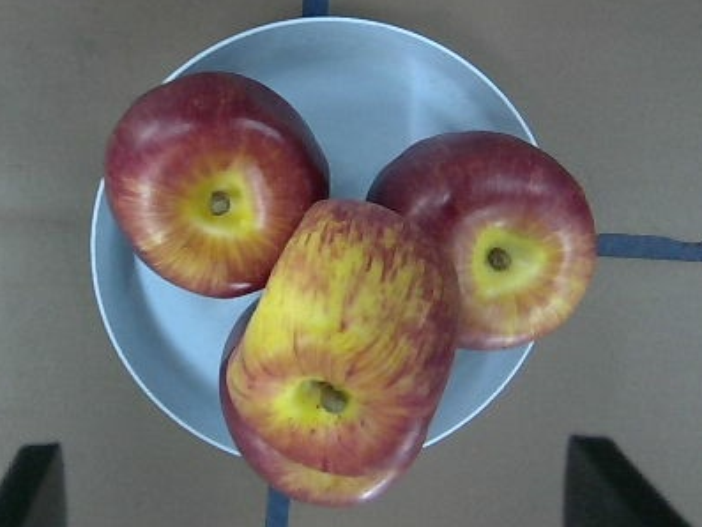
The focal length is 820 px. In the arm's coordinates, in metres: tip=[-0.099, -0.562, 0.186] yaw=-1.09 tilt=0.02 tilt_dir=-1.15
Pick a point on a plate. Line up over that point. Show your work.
Plate: pixel (373, 87)
Going straight down, the gripper lands at: (293, 368)
Error right in the image ≈ 0.040 m
Error up in the image ≈ 0.070 m
Image right, in the arm's axes = (cos(yaw), sin(yaw)) = (cos(-1.09), sin(-1.09)) = (0.462, -0.887)
Image up, in the arm's axes = (-sin(yaw), cos(yaw)) = (0.887, 0.462)
Move = error right × image right + error up × image up = 0.040 × (0.462, -0.887) + 0.070 × (0.887, 0.462) = (0.081, -0.003) m
Target = tip + move = (-0.099, -0.562) + (0.081, -0.003) = (-0.018, -0.565) m
Distance to move = √(0.081² + (-0.003)²) = 0.081 m
Lined up to begin with (within 0.02 m)? 0.081 ≥ 0.02, so no
